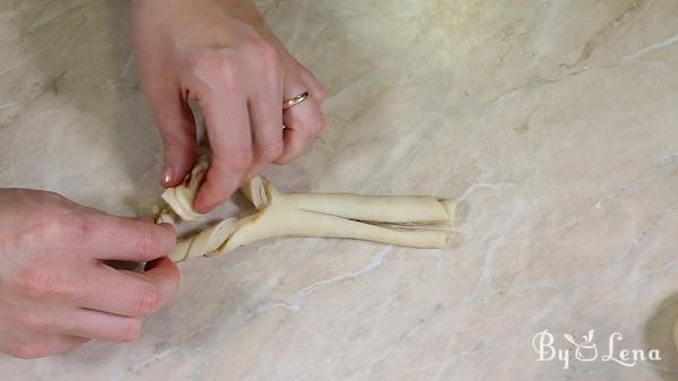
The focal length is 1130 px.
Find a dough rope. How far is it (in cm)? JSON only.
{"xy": [307, 218], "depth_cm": 76.0}
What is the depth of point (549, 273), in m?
0.79
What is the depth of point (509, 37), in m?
0.84
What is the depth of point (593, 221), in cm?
79.7
